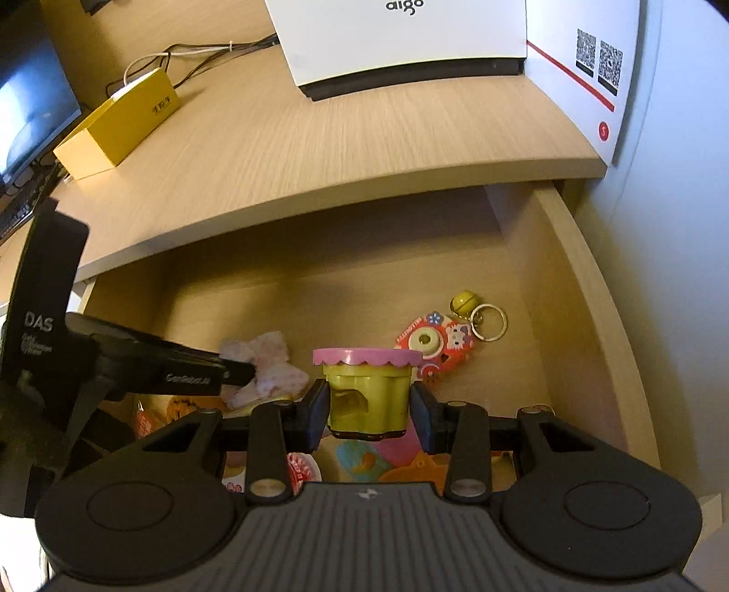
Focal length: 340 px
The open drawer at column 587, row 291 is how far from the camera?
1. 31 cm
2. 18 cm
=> 2. 18 cm
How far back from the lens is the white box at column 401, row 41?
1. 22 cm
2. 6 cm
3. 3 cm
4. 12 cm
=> 1. 22 cm
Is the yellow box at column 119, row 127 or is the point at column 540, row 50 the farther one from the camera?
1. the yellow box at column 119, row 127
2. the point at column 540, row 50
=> 1. the yellow box at column 119, row 127
